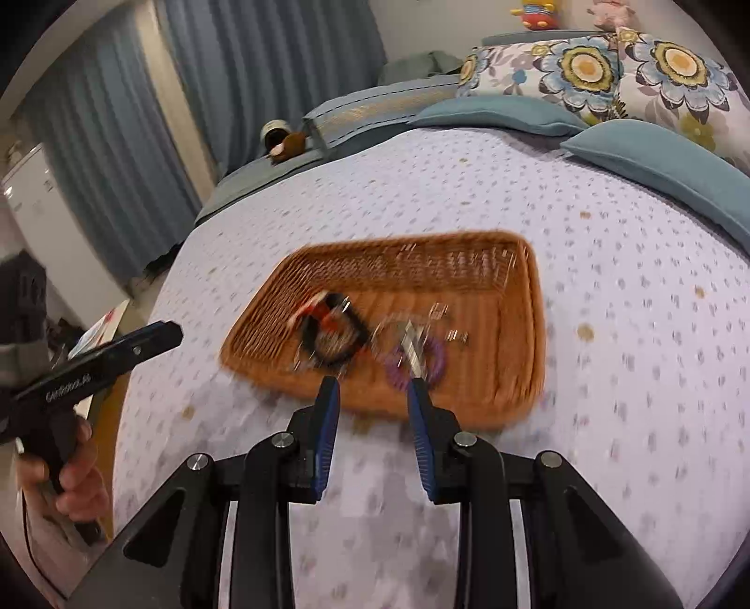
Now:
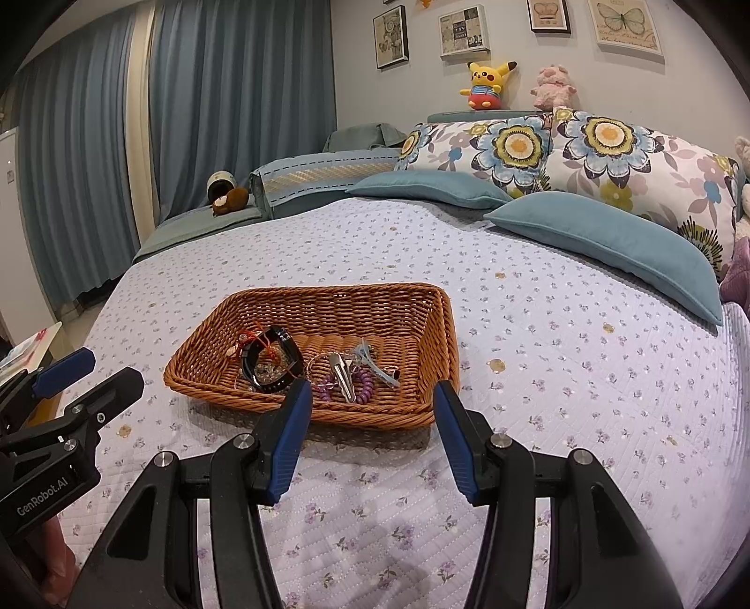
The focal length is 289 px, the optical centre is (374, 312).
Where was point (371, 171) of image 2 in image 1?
[432, 100]
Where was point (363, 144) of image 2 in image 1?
[418, 73]
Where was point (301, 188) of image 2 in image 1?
[359, 125]
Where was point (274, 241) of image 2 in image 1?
[337, 185]
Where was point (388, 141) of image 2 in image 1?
[444, 68]
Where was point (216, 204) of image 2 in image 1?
[273, 153]
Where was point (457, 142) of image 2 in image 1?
[519, 64]
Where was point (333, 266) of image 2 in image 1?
[401, 207]
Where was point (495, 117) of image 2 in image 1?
[555, 37]
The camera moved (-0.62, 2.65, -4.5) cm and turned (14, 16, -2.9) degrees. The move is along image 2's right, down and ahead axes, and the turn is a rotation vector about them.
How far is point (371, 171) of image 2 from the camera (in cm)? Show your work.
In image 1: (432, 100)
Lens distortion: too large to triangulate
Depth by eye ≈ 121.6 cm
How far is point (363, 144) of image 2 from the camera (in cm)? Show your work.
In image 1: (418, 73)
Lens distortion: too large to triangulate
Depth by eye ≈ 166.3 cm
